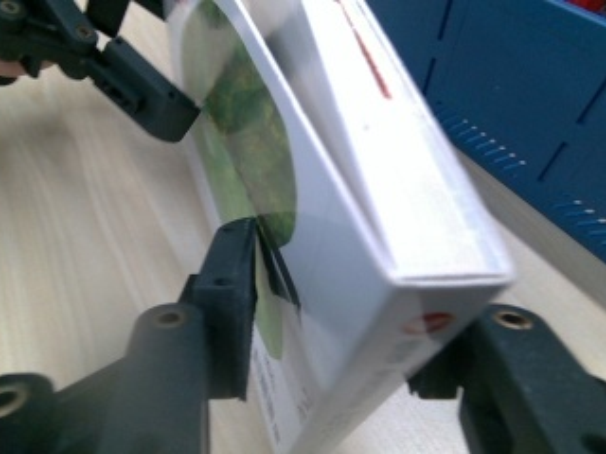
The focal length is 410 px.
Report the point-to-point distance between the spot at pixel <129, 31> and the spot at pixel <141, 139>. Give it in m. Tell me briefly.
Roughly 0.138 m.
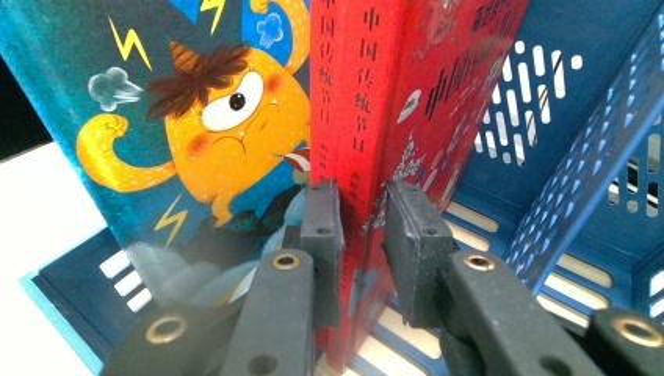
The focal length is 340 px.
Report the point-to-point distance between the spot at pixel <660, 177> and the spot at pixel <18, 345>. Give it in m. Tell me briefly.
Roughly 0.398 m.
